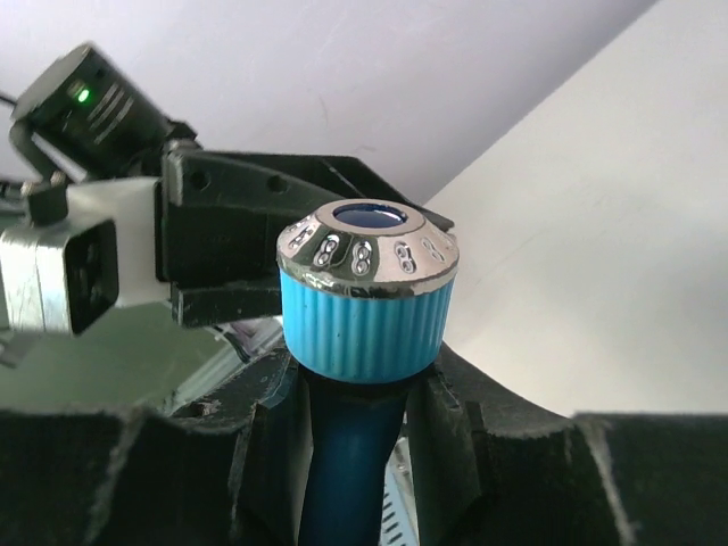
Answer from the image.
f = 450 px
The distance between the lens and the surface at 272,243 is 0.23 metres.
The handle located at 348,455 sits 0.09 metres from the camera.
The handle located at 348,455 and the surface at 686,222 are 0.48 metres apart.
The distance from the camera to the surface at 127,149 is 0.24 metres.
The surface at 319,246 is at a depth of 0.09 metres.
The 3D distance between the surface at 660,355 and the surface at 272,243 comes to 0.36 metres.
